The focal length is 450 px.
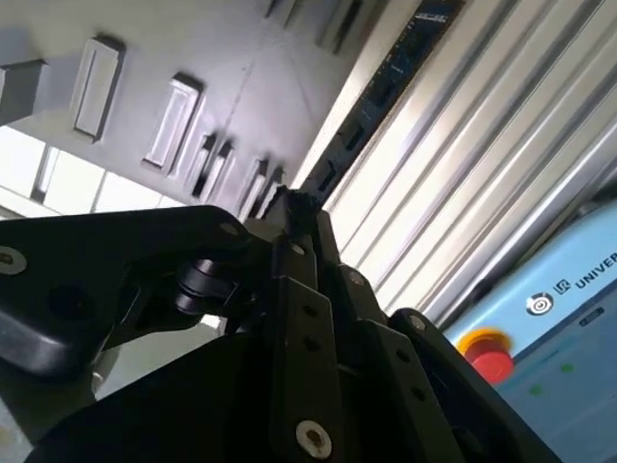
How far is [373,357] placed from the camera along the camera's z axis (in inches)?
3.53

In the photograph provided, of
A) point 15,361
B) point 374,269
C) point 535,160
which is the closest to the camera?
point 15,361

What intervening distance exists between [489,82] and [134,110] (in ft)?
0.692

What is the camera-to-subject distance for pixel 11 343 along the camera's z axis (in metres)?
0.062

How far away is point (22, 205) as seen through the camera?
0.299 metres

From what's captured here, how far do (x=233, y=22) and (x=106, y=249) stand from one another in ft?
0.665

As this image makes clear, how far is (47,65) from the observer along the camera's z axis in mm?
252

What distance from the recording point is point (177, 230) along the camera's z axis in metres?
0.100

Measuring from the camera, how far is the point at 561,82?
0.272m

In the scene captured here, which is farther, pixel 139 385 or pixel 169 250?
pixel 169 250

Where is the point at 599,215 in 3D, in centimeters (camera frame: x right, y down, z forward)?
(17.5, -0.9, 27.9)

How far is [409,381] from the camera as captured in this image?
3.29 inches

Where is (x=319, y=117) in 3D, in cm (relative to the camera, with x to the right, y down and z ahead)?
(0.6, -6.8, 27.2)

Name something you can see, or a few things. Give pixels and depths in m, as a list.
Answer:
- ram (373, 95): 0.144 m

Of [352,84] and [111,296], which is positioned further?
[352,84]

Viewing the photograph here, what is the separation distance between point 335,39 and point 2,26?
0.611ft

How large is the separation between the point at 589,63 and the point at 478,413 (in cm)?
25.3

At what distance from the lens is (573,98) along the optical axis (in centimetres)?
27.7
